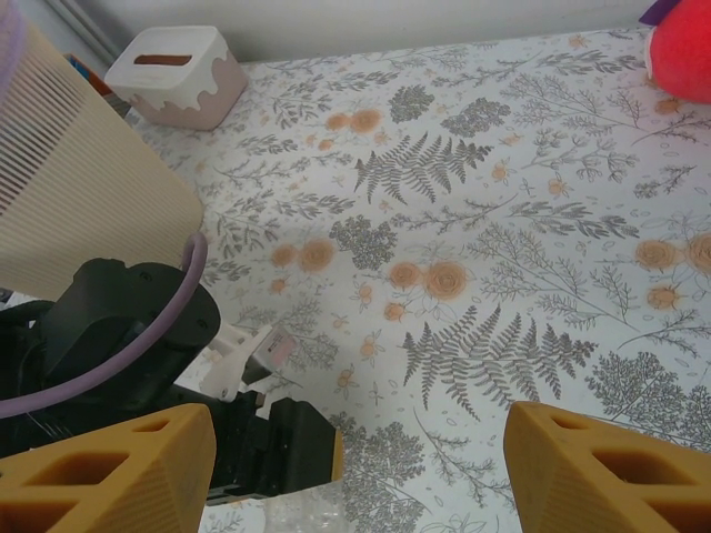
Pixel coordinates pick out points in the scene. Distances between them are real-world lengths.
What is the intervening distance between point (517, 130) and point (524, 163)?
0.153 feet

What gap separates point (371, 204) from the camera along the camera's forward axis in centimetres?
49.0

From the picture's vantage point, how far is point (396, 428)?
1.216ft

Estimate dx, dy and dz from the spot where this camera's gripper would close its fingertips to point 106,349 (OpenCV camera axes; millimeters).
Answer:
(-120, 6, 113)

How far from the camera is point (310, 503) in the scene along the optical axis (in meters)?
0.37

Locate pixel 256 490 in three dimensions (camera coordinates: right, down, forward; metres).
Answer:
(-0.061, 0.136, 0.264)

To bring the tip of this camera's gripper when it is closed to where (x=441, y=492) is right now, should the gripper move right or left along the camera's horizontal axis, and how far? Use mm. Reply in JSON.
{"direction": "right", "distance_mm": 65}

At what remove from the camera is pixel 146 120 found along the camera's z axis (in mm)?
741

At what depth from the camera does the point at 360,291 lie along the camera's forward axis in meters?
0.44

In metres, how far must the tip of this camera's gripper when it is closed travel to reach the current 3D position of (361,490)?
0.30

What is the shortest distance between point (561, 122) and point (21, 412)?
0.49 meters

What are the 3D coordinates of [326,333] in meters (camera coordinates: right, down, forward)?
(-0.030, 0.068, 0.435)

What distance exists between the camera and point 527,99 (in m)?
0.48

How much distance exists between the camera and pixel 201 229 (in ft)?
1.87

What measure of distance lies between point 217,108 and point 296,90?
120mm

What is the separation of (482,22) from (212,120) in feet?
1.32

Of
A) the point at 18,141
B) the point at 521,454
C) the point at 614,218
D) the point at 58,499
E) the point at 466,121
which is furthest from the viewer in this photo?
the point at 466,121

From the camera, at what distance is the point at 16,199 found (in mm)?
351

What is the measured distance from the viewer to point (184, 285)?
0.732 feet

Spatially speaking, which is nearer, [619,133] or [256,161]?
[619,133]

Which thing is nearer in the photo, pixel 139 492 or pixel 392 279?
pixel 139 492

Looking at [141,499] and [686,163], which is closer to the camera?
[141,499]

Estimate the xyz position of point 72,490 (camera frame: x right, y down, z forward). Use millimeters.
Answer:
(-39, 31, 60)

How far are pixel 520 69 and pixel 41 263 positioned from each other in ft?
1.79

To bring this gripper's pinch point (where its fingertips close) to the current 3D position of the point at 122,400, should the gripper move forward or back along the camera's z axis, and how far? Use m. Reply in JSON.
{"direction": "forward", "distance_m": 0.130}

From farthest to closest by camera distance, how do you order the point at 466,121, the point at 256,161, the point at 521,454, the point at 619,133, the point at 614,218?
the point at 256,161 > the point at 466,121 > the point at 619,133 > the point at 614,218 > the point at 521,454

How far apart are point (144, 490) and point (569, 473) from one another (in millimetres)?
65
